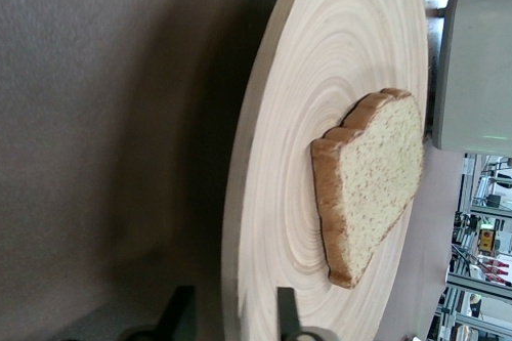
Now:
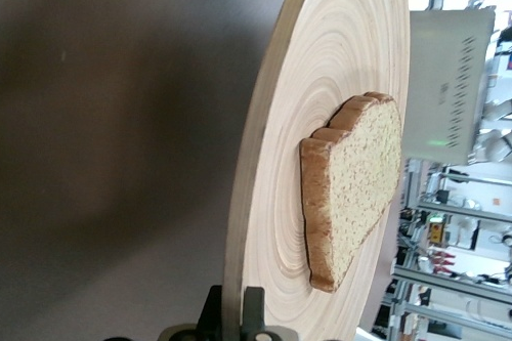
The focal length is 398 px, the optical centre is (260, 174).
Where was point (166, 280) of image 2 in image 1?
hidden
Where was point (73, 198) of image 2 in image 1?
[152, 171]
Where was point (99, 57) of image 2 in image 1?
[183, 5]
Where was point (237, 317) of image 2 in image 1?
moved
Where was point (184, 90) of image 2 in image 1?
hidden
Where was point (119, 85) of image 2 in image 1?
[202, 41]
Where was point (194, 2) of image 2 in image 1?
out of view
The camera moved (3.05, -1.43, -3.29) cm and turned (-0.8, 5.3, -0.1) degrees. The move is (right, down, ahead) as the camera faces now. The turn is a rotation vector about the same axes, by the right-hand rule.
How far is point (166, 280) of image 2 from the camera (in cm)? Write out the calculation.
Match in image 1: hidden, so can't triangulate
Estimated depth ≈ 25.0 cm
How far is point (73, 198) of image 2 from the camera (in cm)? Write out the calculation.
Match in image 1: (152, 171)
Lens distortion: small
Corrected for the turn = (152, 171) rotated by (0.8, -5.3, 0.1) degrees = (111, 165)
Parallax in x = 111 - 73 = 38 px
Pixels from centre = 111 - 260 = -149 px
Depth = (focal length · move right - pixels from centre · move ahead) / parallax = (398 · 3.05 - (-149) · (-3.29)) / 38 = (1213.9 - 490.21) / 38 = 723.69 / 38 = 19.0 cm
